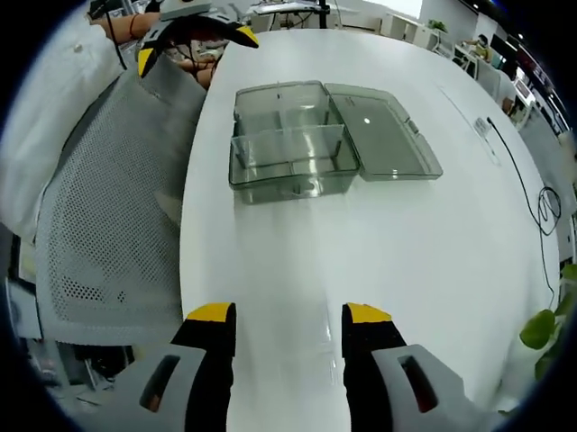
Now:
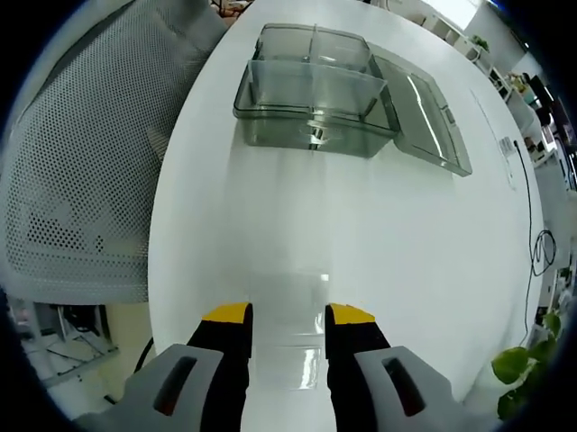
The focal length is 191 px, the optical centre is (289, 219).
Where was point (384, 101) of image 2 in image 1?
[347, 140]
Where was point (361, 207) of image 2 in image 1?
[345, 235]
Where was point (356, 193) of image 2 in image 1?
[340, 225]
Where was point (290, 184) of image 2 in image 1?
[286, 230]
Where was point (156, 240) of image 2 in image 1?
[187, 290]
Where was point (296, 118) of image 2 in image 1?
[278, 181]
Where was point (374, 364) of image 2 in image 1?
on the gripper
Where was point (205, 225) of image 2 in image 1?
[225, 273]
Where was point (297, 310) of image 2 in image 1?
[309, 326]
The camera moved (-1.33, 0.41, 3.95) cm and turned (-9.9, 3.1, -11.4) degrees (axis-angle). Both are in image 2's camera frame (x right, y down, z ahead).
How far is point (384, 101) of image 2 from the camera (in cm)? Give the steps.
Same point in image 1: (347, 140)
Lens distortion: too large to triangulate
Depth ≈ 12.5 cm
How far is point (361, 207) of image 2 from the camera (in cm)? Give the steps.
Same point in image 1: (345, 235)
Lens distortion: small
With the camera's turn undone = (345, 235) rotated by (9.9, -3.1, 11.4) degrees = (333, 212)
Parallax in x = 333 − 361 = -28 px
Pixels from centre = 333 − 289 = 44 px
Depth = (focal length × move right − pixels from centre × move ahead) ÷ parallax = (191 × (-1.33) − 44 × 3.95) ÷ (-28) = (-254.03 − 173.8) ÷ (-28) = -427.83 ÷ (-28) = 15.3 cm
